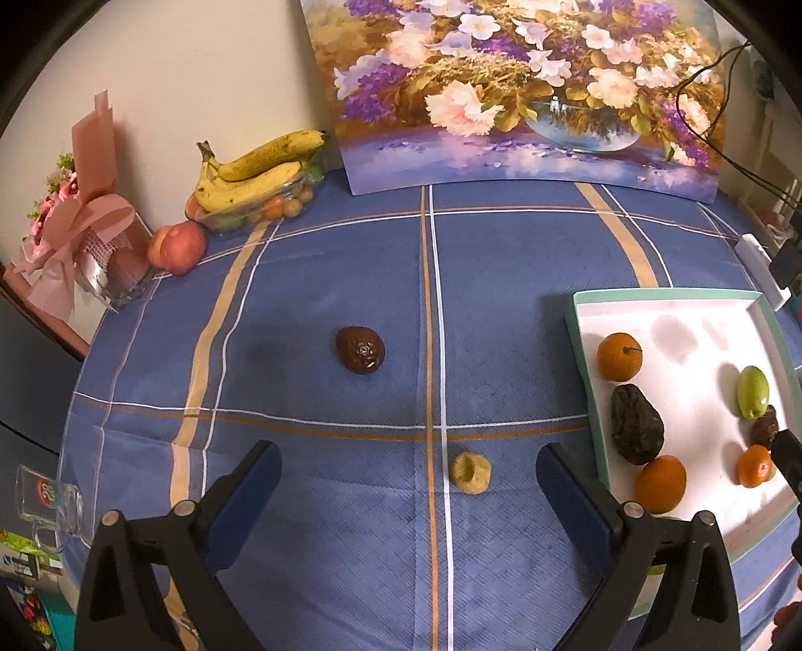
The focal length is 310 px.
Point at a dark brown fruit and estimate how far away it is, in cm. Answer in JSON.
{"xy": [360, 349], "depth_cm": 21.0}
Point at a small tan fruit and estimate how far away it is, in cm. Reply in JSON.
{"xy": [470, 472], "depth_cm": 16.3}
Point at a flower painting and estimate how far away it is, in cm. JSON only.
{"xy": [527, 100], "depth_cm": 24.1}
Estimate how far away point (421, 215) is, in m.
0.30
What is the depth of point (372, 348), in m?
0.21
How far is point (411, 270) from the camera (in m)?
0.27
